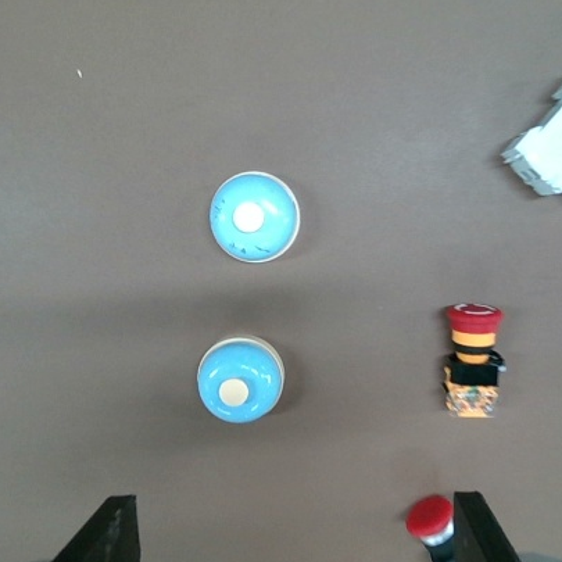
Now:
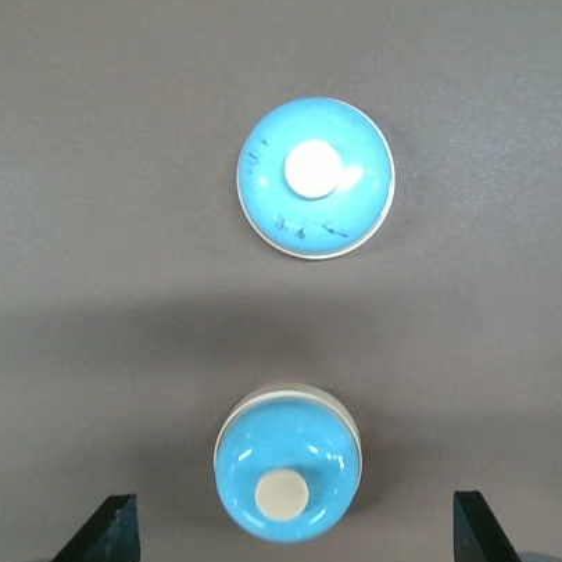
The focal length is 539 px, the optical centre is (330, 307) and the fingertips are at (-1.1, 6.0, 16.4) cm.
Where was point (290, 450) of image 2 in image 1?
[239, 370]
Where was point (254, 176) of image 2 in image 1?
[218, 219]
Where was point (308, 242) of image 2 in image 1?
[248, 255]
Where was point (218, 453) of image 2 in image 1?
[200, 371]
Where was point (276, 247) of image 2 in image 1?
[233, 256]
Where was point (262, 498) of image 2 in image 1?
[223, 394]
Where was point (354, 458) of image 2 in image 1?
[277, 376]
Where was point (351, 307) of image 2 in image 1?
[276, 290]
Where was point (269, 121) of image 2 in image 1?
[226, 189]
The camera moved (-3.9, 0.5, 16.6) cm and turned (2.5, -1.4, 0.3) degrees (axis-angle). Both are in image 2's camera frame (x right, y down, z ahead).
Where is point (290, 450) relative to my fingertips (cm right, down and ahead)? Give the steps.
Match in image 1: (239, 370)
Lens distortion: small
Corrected for the turn = (239, 370) rotated by (-2.5, 1.4, -0.3) degrees = (252, 394)
Disparity in y = 394 - 450 = -56 px
Pixels from centre = 394 - 307 = 87 px
Depth = (focal length * move down - pixels from centre * move ahead) / disparity = (539 * 0.5 - 87 * 16.6) / (-56) = (269.5 - 1444.2) / (-56) = -1174.7 / (-56) = 21.0 cm
Right of the camera = (x - centre x) * depth / focal length = (290 - 330) * 21.0 / 539 = -1.6 cm
Down from the camera = (y - centre y) * depth / focal length = (450 - 307) * 21.0 / 539 = 5.6 cm
Offset = (right, down, depth) - fingertips = (-1.6, 5.6, 21.0) - (-1.1, 6.0, 16.4) = (-0.5, -0.4, 4.6) cm
Between the fingers? no
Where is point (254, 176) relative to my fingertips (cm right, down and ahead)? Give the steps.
Match in image 1: (218, 219)
Lens distortion: small
Corrected for the turn = (218, 219) rotated by (-2.5, 1.4, -0.3) degrees = (232, 244)
Disparity in y = 244 - 176 = 68 px
Pixels from centre = 244 - 307 = -63 px
Depth = (focal length * move down - pixels from centre * move ahead) / disparity = (539 * 0.5 - (-63) * 16.6) / 68 = (269.5 - (-1045.8)) / 68 = 1315.3 / 68 = 19.3 cm
Right of the camera = (x - centre x) * depth / focal length = (254 - 330) * 19.3 / 539 = -2.7 cm
Down from the camera = (y - centre y) * depth / focal length = (176 - 307) * 19.3 / 539 = -4.7 cm
Offset = (right, down, depth) - fingertips = (-2.7, -4.7, 19.3) - (-1.1, 6.0, 16.4) = (-1.6, -10.7, 2.9) cm
Between the fingers? no
